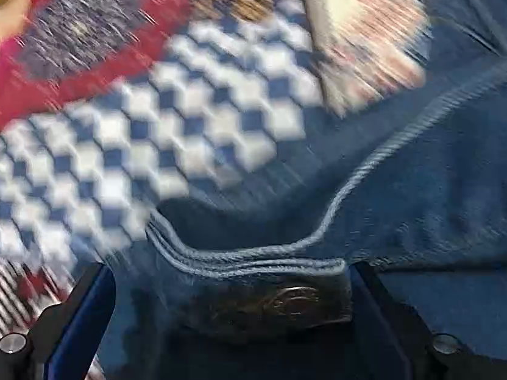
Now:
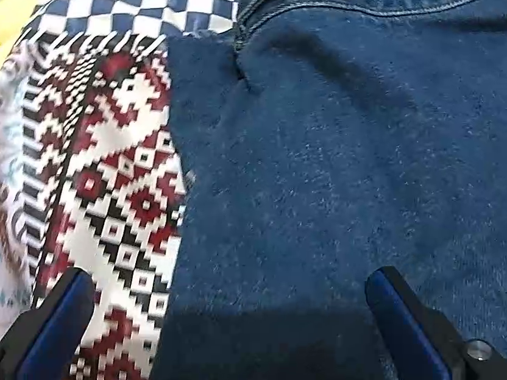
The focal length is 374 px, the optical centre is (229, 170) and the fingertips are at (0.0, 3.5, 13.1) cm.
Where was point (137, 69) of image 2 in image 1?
[55, 295]
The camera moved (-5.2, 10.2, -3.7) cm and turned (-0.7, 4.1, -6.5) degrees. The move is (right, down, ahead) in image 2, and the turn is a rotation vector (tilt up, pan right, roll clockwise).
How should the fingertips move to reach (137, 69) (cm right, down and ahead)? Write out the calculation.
Match in image 1: (55, 295)
Lens distortion: too large to triangulate
Depth ≈ 19.1 cm
Right of the camera ≈ -4.9 cm
Down from the camera ≈ -5.4 cm
From the fingertips = (right, down, depth) − fingertips = (-4.9, -5.4, 19.1) − (0.0, 3.5, 13.1) = (-4.9, -8.9, 6.0) cm
Would closing now pinch that exact spot? no
